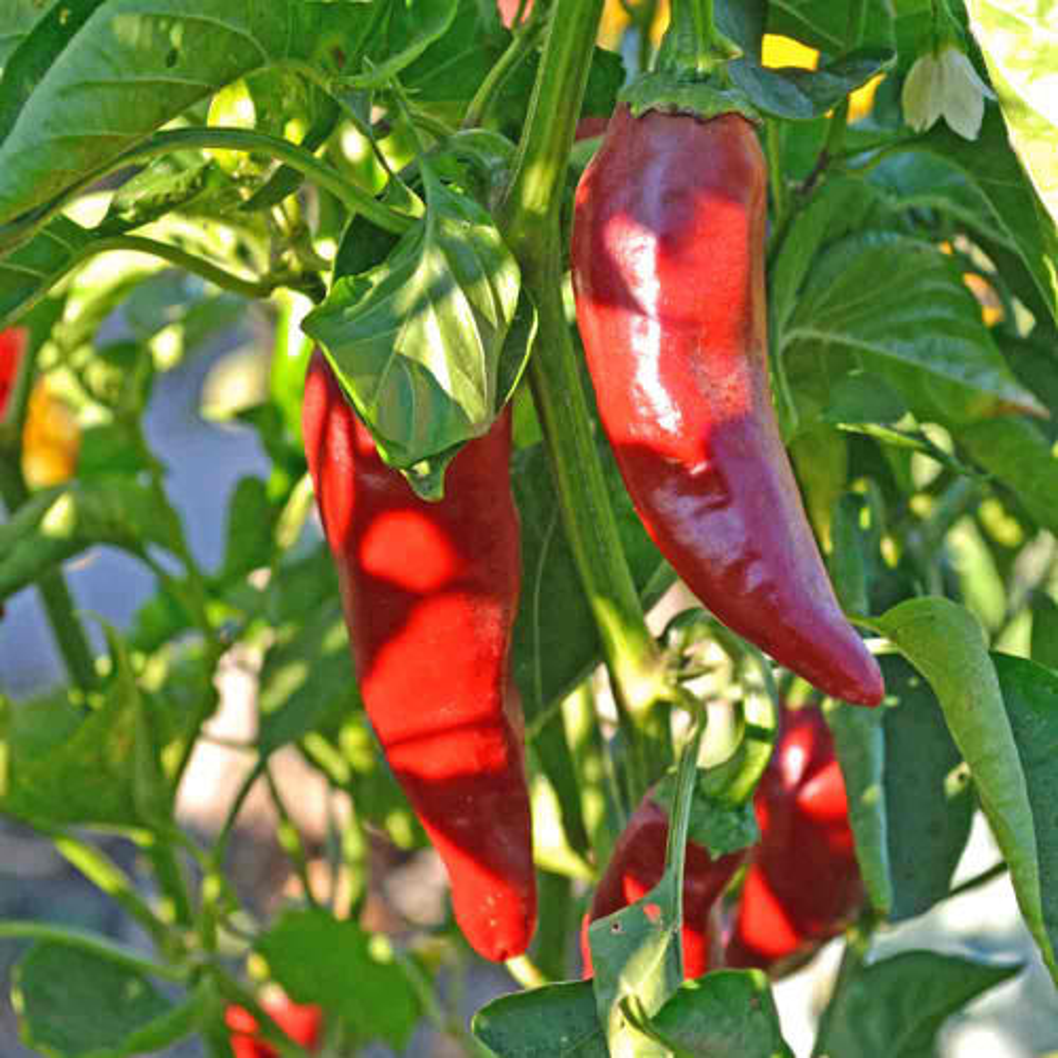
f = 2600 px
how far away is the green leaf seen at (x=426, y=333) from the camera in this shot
17.4 in.
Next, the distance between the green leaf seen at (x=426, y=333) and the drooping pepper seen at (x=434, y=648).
3.2 in.
